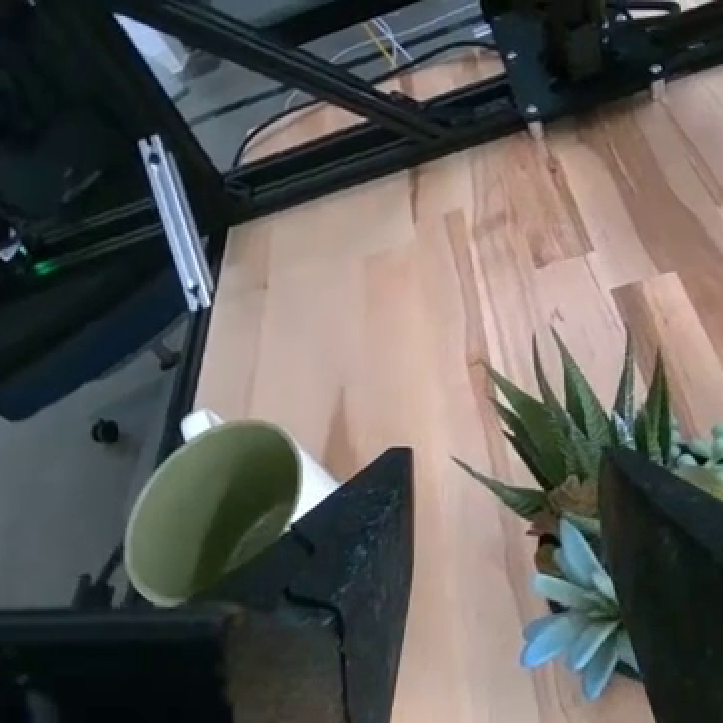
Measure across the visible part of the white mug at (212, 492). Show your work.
Actual span ≈ 9.4 cm
Edge pixels: (125, 565), (286, 432)
Span in the image = sqrt((286 - 125)^2 + (565 - 432)^2) = 209 px
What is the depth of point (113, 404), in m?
1.811
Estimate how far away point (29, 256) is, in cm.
66.4
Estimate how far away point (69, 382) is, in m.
1.165
